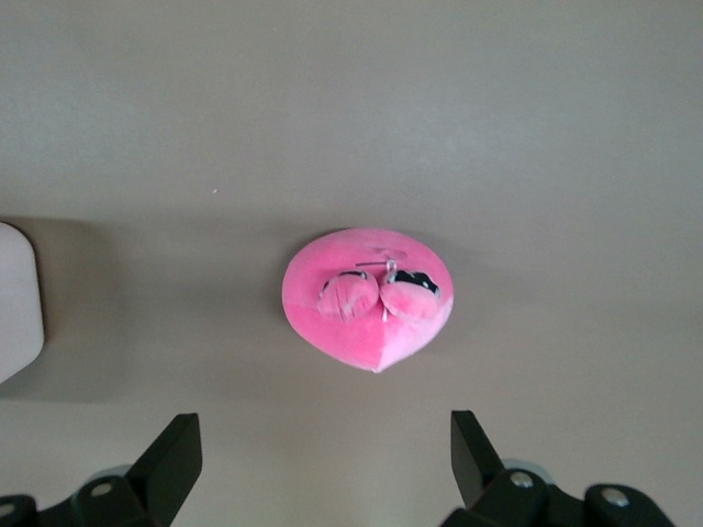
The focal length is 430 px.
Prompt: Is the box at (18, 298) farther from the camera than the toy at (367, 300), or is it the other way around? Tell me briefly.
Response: Farther: the box

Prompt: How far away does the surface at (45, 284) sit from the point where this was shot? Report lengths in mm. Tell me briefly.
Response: Roughly 553 mm.

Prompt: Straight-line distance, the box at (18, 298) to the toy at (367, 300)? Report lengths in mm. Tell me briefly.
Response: Around 434 mm.

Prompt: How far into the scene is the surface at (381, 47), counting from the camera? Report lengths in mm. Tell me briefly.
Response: I'd say 488 mm.

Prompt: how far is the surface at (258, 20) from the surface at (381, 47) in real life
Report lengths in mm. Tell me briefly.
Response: Approximately 145 mm.

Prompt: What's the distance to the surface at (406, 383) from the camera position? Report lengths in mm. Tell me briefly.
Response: 574 mm.

